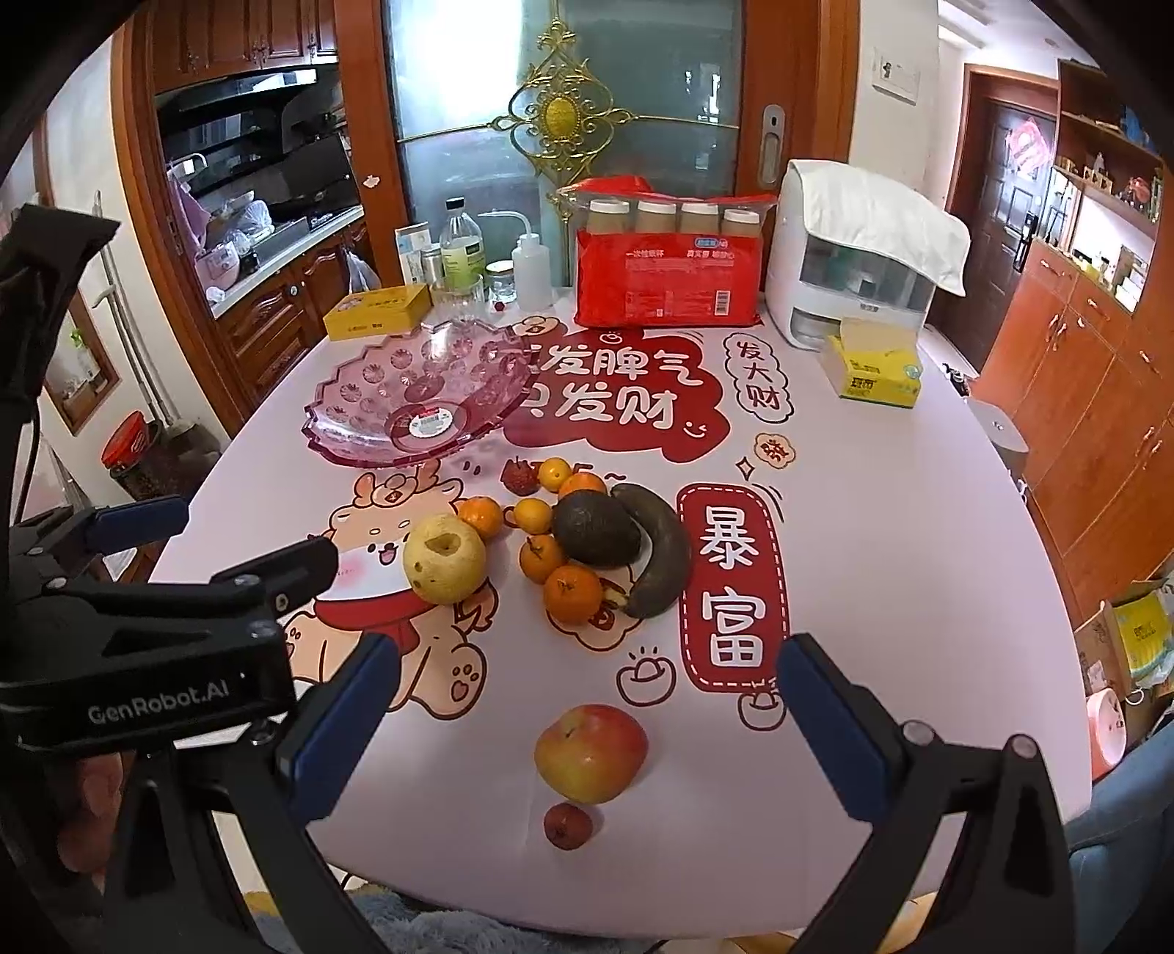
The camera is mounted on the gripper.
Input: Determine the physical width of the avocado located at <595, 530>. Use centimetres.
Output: 7.5 centimetres.
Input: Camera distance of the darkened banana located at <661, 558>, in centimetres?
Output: 35.0 centimetres.
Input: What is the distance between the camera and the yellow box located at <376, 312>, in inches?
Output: 25.4 inches.
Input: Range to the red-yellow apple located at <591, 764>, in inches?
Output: 8.9 inches.
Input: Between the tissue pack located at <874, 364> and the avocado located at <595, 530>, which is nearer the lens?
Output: The avocado.
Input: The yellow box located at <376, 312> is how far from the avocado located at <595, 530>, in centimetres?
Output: 58.4 centimetres.
